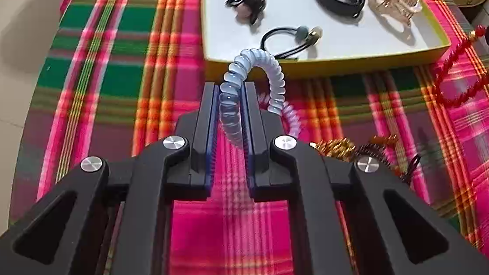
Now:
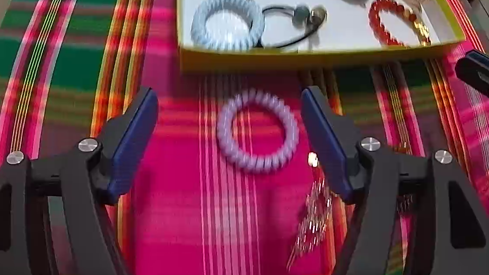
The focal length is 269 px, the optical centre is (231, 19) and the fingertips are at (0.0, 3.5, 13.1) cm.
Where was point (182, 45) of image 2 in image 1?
[209, 58]
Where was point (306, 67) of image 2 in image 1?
[306, 76]
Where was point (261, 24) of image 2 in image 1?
[270, 41]
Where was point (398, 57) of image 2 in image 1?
[387, 65]
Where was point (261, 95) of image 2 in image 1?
[269, 98]
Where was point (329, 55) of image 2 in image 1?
[324, 62]
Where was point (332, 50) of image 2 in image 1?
[327, 59]
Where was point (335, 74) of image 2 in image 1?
[331, 81]
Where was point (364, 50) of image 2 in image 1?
[354, 58]
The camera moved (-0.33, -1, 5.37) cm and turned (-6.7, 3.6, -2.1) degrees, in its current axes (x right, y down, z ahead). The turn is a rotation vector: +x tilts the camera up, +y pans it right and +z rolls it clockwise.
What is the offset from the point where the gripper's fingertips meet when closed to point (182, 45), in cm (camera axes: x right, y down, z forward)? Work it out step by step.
In image 1: (209, 58)
Lens distortion: small
Without the rotation = (209, 58) rotated by (6.7, -3.6, 2.1) degrees = (191, 25)
Disparity in y = 25 - 45 = -20 px
Pixels from centre = 25 - 19 = 6 px
Depth = (focal length * move down - pixels from centre * move ahead) / disparity = (269 * (-1) - 6 * 5.37) / (-20) = (-269 - 32.22) / (-20) = -301.22 / (-20) = 15.1 cm
Right of the camera = (x - centre x) * depth / focal length = (182 - 231) * 15.1 / 269 = -2.8 cm
Down from the camera = (y - centre y) * depth / focal length = (45 - 19) * 15.1 / 269 = 1.5 cm
Offset = (right, down, depth) - fingertips = (-2.8, 1.5, 15.1) - (0.0, 3.5, 13.1) = (-2.8, -2.0, 2.0) cm
If I closed now, would that point be between the fingertips? no
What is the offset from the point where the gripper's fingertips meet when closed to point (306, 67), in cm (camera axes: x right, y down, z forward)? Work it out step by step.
In image 1: (306, 76)
Lens distortion: small
Without the rotation = (306, 76) rotated by (6.7, -3.6, 2.1) degrees = (285, 45)
Disparity in y = 45 - 67 = -22 px
Pixels from centre = 45 - 19 = 26 px
Depth = (focal length * move down - pixels from centre * move ahead) / disparity = (269 * (-1) - 26 * 5.37) / (-22) = (-269 - 139.62) / (-22) = -408.62 / (-22) = 18.6 cm
Right of the camera ~ 5.4 cm
Down from the camera ~ 3.4 cm
Offset = (right, down, depth) - fingertips = (5.4, 3.4, 18.6) - (0.0, 3.5, 13.1) = (5.4, -0.1, 5.5) cm
If I closed now, would that point be between the fingertips? no
